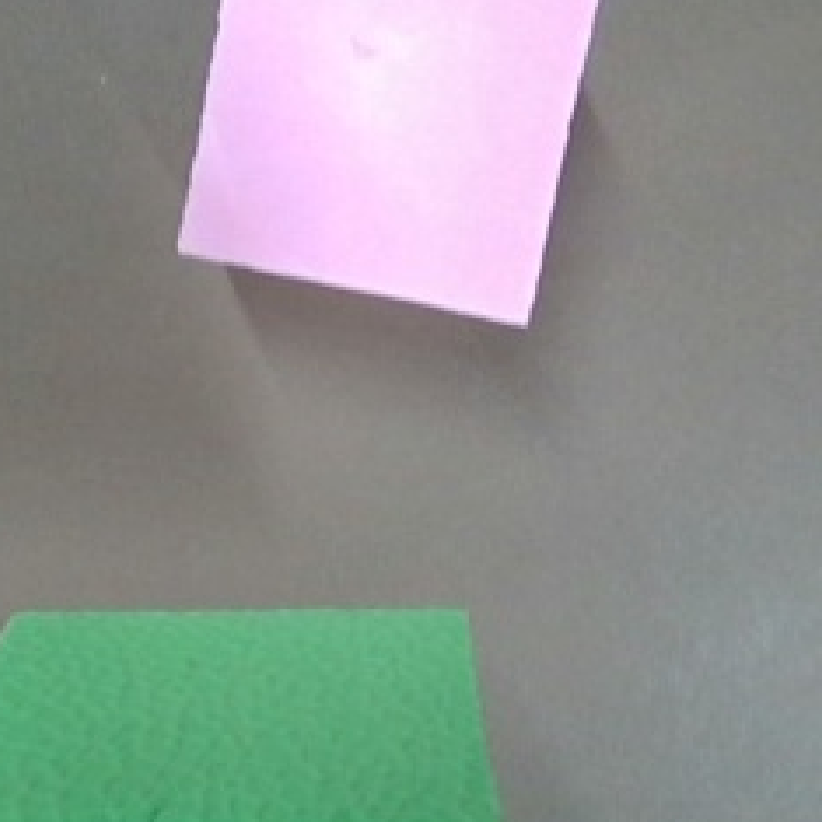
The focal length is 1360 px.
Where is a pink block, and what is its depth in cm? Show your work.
Pixel: (397, 75)
Edges: (213, 76), (562, 150)
Apparent size = √((562 − 213)² + (150 − 76)²) = 357 px
True size ≈ 6.1 cm
Depth = focal length × true size / apparent size = 1360 × 6.1 / 357 = 23.2 cm
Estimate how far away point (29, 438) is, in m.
0.305
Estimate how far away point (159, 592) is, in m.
0.310
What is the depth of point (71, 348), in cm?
30.1
